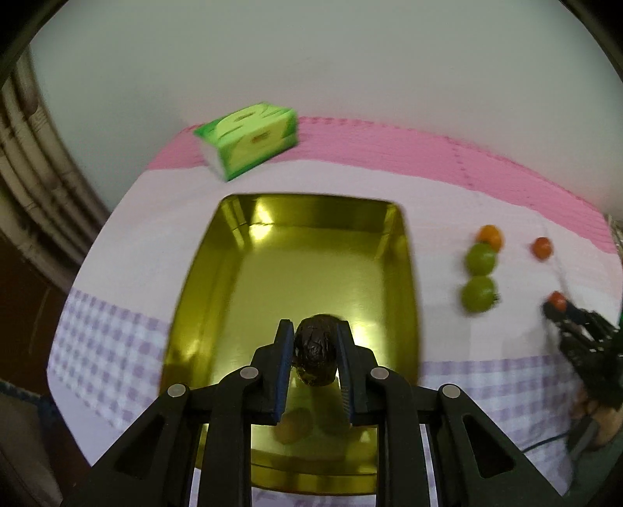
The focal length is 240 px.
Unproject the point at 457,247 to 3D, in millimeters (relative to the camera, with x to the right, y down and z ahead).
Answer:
(165, -18, 236)

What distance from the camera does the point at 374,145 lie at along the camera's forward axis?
1.113 feet

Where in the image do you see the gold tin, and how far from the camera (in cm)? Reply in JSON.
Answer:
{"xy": [203, 273], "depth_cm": 19.4}

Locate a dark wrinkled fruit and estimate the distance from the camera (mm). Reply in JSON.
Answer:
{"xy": [315, 351], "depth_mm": 115}

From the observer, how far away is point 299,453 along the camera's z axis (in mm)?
141

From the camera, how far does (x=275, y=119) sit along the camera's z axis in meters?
0.288

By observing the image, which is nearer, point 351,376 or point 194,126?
point 351,376

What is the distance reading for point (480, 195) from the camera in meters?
0.284

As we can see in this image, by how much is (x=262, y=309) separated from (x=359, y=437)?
137 millimetres

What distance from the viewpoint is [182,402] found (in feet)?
0.201

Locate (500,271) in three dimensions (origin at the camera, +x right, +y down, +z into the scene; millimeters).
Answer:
(222, 9, 218)

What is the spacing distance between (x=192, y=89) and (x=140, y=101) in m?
0.169

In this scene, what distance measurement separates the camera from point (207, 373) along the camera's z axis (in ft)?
0.574

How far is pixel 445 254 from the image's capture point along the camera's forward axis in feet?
0.763

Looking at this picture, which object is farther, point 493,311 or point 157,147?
point 157,147

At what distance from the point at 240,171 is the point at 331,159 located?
13.1cm

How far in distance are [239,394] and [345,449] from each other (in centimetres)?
13.4

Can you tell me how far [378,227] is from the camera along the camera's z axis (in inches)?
9.28
